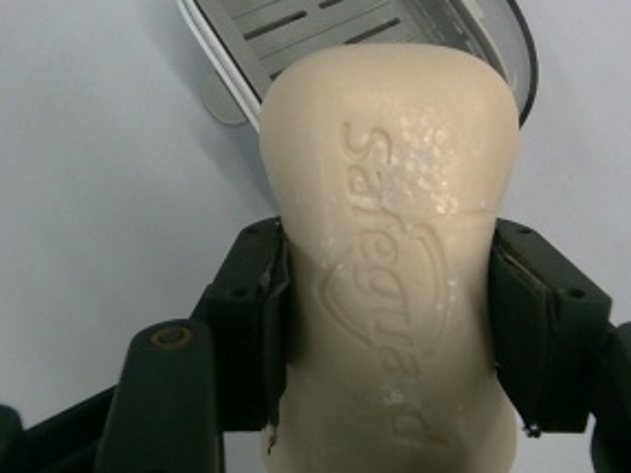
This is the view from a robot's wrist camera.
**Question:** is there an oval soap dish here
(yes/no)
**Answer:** yes

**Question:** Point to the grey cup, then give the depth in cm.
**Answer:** I don't see any grey cup in this image.

